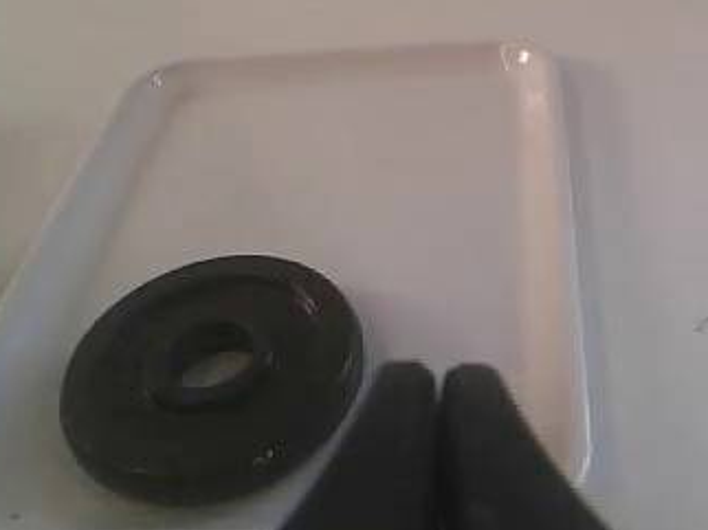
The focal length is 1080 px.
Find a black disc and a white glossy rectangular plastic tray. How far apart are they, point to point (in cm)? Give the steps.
Black disc: pixel (168, 436), depth: about 31.3 cm
White glossy rectangular plastic tray: pixel (407, 172), depth: about 41.4 cm
Difference in the image plane: about 10.0 cm
Depth difference = 41.4 - 31.3 = 10.1 cm
Straight-line distance = sqrt(difference in the image plane^2 + depth difference^2) = sqrt(10.0^2 + 10.1^2) = 14.2 cm
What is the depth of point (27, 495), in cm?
31.7
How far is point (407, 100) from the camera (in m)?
0.45
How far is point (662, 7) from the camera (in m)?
0.49
